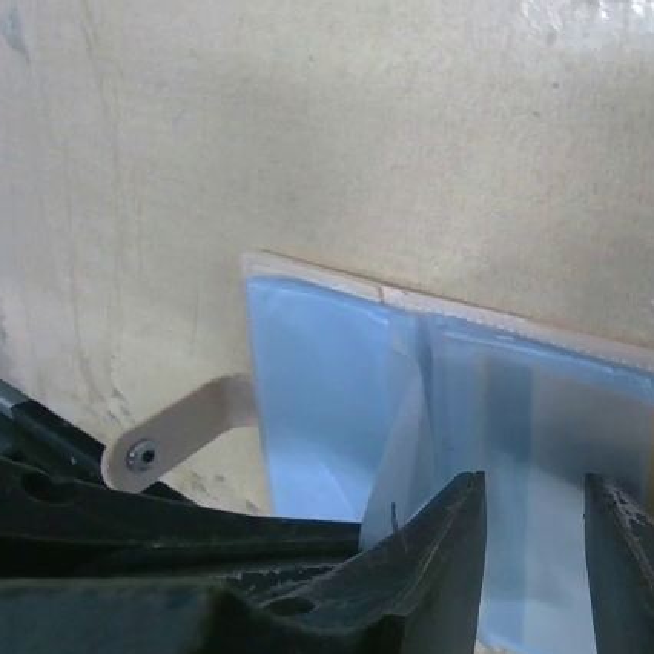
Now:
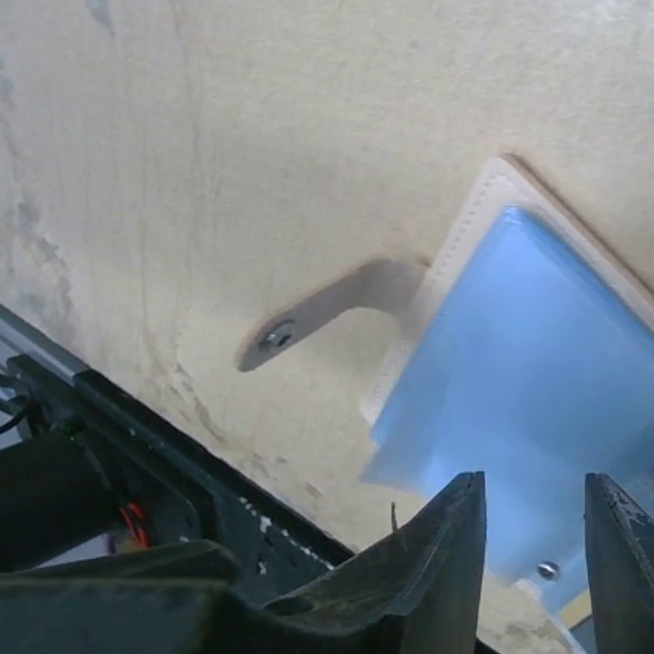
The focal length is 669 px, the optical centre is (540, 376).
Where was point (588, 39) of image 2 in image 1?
[467, 45]
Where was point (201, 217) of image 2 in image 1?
[126, 238]
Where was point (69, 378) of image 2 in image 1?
[7, 409]
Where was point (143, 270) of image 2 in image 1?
[74, 295]
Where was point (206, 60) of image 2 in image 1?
[119, 82]
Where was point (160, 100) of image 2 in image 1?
[78, 124]
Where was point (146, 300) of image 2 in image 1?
[79, 324]
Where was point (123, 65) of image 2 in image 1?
[40, 90]
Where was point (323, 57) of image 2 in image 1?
[228, 74]
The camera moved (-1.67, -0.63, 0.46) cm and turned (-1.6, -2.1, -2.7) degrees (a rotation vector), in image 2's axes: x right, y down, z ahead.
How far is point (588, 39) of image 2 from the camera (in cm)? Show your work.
Match in image 1: (467, 45)
Lens distortion: small
Corrected for the turn = (467, 45) rotated by (1.6, 2.1, 2.7) degrees = (507, 20)
Disparity in x = 507 - 588 = -81 px
Pixels from centre = 507 - 540 = -33 px
Depth = (focal length * move right - pixels from centre * move ahead) / disparity = (669 * (-1.67) - (-33) * 0.46) / (-81) = (-1117.23 - (-15.18)) / (-81) = -1102.05 / (-81) = 13.6 cm
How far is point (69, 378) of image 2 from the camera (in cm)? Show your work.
Match in image 1: (7, 409)
Lens distortion: too large to triangulate
Estimated depth ~ 36.8 cm
